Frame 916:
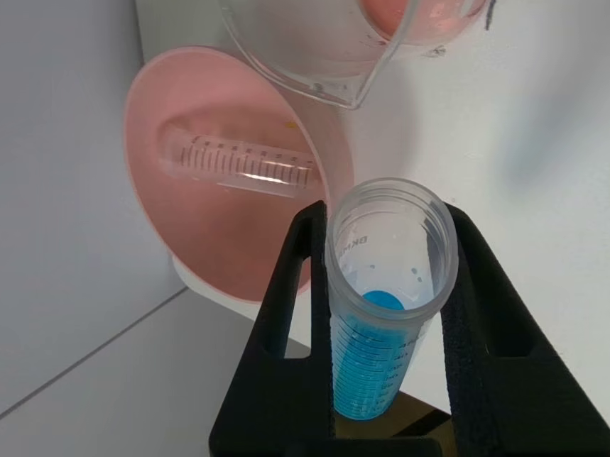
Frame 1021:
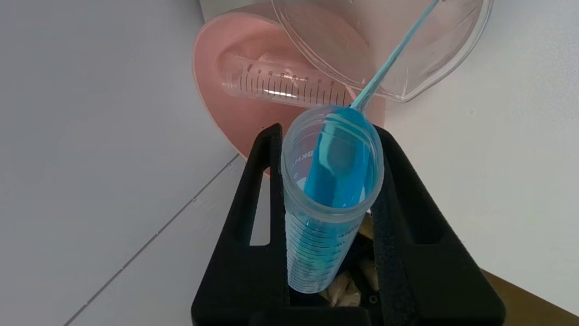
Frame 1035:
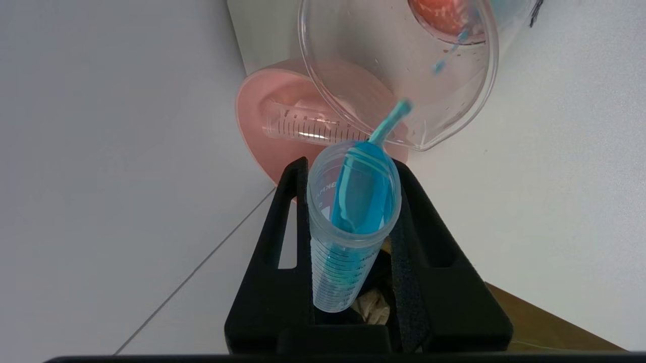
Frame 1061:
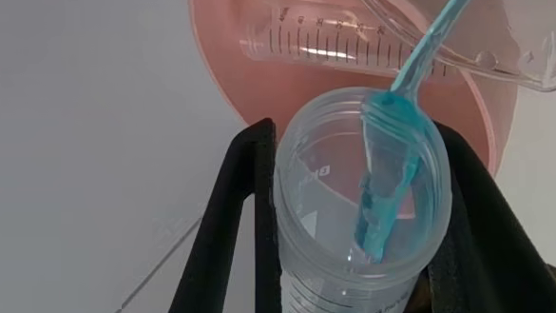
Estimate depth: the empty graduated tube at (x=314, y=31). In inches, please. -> around 11.0 inches
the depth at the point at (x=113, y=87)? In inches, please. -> around 13.7 inches
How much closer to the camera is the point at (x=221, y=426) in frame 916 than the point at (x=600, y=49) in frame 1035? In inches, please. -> 4.0 inches
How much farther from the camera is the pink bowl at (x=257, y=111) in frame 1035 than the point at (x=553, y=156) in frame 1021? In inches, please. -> 2.3 inches
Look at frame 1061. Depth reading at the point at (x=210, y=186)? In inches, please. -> around 18.1 inches
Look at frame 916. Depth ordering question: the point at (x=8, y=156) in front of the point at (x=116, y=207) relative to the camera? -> yes
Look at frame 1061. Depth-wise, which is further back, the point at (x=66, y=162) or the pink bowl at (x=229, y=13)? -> the point at (x=66, y=162)
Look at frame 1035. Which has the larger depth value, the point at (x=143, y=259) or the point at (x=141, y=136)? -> the point at (x=143, y=259)
